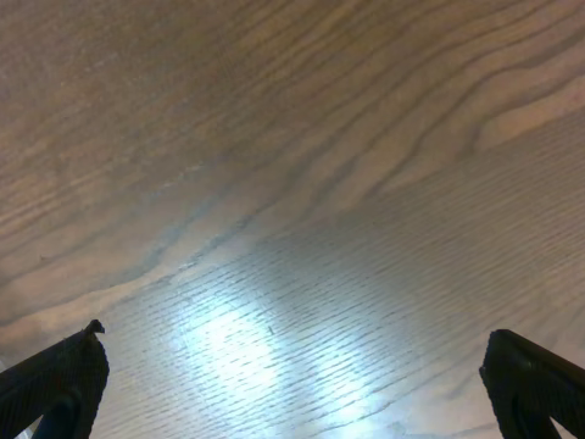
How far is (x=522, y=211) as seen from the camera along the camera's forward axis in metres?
0.273

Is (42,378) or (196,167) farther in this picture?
(196,167)

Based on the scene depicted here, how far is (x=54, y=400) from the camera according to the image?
0.254 ft

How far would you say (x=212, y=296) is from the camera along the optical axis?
0.279 metres

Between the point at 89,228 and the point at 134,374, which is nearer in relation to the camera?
the point at 89,228

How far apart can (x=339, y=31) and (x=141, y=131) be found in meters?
0.136

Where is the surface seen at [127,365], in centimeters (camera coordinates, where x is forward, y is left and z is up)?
(29.0, 12.2, -10.7)

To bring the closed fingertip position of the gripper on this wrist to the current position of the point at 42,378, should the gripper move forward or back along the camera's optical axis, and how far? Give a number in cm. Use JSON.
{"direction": "back", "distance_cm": 2.1}

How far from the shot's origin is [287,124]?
0.819 feet

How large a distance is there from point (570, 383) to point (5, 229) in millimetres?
307

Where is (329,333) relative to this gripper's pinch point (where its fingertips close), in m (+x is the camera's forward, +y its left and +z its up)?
(0.196, -0.028, -0.049)

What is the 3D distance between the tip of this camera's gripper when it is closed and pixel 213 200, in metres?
0.180

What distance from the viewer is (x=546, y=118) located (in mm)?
256

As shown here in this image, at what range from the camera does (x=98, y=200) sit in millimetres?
257

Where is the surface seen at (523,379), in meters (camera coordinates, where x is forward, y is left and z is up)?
(0.078, -0.046, -0.032)

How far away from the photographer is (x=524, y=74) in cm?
24.8

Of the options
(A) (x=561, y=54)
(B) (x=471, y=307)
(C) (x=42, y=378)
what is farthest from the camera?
(B) (x=471, y=307)

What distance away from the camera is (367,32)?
237 millimetres

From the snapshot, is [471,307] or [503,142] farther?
[471,307]

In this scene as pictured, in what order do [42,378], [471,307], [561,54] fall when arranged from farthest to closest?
[471,307] → [561,54] → [42,378]

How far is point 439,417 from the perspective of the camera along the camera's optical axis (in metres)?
0.317

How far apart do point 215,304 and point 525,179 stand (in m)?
0.230

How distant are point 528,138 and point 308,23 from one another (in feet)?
0.527

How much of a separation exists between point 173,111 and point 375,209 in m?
0.145

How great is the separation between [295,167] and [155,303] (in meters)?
0.137

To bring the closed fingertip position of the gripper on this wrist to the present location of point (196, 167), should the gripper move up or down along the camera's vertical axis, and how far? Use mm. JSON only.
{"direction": "up", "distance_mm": 68}

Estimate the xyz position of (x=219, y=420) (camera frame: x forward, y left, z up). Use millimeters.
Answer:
(307, 56, -156)
